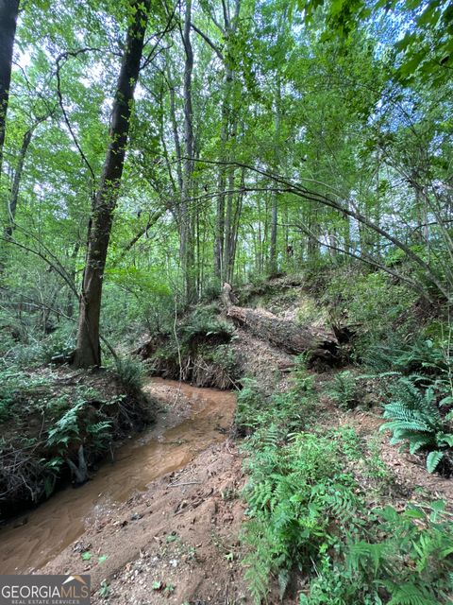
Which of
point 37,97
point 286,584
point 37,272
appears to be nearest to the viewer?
point 286,584

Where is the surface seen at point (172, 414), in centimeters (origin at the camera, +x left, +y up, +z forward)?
(108, -222, 458)

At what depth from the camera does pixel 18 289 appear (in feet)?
22.9

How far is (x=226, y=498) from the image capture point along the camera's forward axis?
7.04 feet

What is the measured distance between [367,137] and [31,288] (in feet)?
30.2

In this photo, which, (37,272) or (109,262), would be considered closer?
(109,262)

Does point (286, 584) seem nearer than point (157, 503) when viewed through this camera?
Yes

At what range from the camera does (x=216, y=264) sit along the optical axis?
8.29 metres

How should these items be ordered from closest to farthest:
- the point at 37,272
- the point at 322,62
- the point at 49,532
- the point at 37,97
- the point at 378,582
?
the point at 378,582, the point at 49,532, the point at 322,62, the point at 37,97, the point at 37,272

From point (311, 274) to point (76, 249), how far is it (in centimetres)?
626

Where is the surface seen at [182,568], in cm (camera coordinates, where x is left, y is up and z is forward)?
(30, -185, 160)

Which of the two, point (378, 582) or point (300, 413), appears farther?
point (300, 413)

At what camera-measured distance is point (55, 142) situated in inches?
239

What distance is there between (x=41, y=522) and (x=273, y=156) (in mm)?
5079

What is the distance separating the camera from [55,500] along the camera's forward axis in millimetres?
2615

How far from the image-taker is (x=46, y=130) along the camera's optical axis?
6164 millimetres

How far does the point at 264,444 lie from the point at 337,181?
3.49 metres

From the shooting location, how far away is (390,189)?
3.24m

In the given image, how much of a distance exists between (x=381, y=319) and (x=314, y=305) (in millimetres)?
1661

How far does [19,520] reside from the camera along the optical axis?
239 cm

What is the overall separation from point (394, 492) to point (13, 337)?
8389 millimetres

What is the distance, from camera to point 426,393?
2252 millimetres

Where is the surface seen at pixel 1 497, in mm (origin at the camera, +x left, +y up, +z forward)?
(2311, -2001, 2365)
